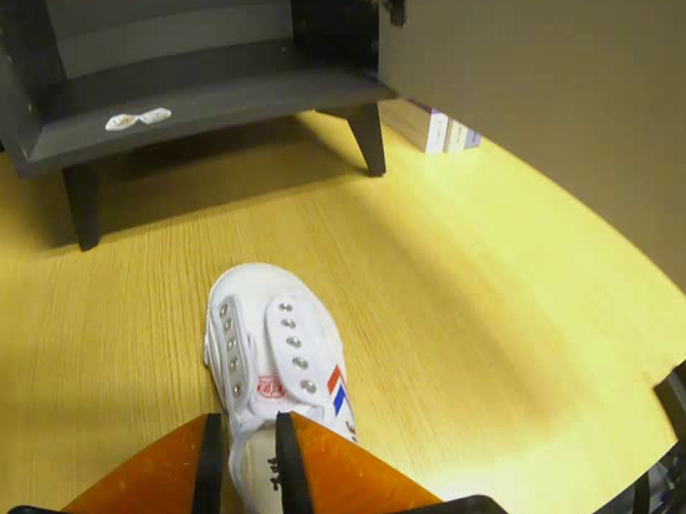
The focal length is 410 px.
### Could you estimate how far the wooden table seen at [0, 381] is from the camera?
22.3 centimetres.

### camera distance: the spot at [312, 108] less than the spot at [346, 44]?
Yes.

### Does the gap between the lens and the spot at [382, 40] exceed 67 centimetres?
No.

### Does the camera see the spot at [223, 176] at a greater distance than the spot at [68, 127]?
Yes.

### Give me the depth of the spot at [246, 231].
37.7 centimetres.

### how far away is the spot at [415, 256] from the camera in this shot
36.4 centimetres.

